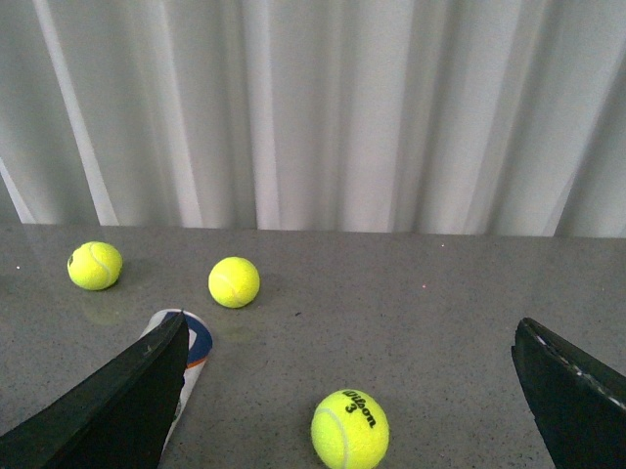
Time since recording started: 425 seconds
### How far to go forward till I'm level with the ball at (348, 428)? [centimetres]
12.4 cm

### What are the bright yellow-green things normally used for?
They are normally hit back and forth with rackets in a sport.

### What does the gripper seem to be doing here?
Its jaws are open and empty over the table, perhaps getting ready to pick something up.

### The ball at (348, 428) right of the gripper? Return a boolean.
true

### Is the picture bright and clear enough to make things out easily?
Yes, the scene is evenly lit and the objects look reasonably sharp.

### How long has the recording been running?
425 seconds

